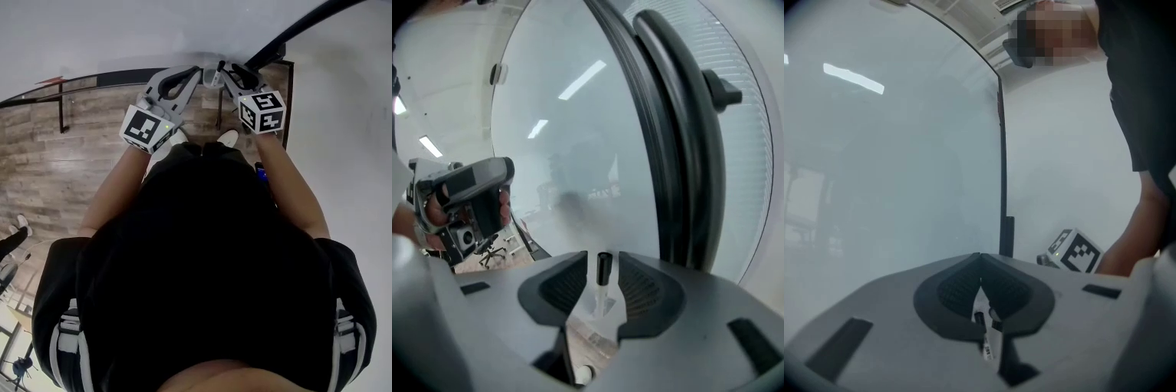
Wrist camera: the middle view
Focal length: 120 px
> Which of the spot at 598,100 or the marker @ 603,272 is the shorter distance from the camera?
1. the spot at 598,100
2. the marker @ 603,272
1
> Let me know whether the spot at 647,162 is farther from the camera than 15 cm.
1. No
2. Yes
1
